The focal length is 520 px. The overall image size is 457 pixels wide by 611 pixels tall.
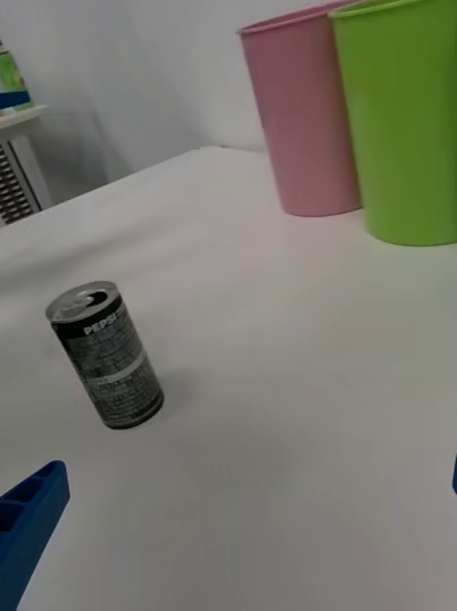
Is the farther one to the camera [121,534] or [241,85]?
[241,85]

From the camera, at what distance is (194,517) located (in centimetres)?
30.9

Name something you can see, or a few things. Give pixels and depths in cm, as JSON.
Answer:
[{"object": "can", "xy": [107, 354], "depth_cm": 36.2}]

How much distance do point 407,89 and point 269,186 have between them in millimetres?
380

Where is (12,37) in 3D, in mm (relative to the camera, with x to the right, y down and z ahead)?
(-801, -995, 2001)

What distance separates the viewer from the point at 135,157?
1.55 m

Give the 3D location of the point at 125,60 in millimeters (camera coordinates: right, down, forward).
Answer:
(-250, -596, 1297)

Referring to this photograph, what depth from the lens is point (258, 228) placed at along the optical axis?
680mm

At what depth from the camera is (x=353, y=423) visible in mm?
340

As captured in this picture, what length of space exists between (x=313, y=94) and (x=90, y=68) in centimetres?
113.3

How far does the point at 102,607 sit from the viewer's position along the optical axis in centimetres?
27.4

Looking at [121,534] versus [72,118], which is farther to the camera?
[72,118]

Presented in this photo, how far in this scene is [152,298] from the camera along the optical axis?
1.900 feet

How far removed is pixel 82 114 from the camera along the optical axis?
5.794ft

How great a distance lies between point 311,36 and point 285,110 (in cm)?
8.5

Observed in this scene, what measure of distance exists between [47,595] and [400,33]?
0.48 metres

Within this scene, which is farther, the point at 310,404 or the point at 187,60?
the point at 187,60

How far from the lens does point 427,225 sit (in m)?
0.51
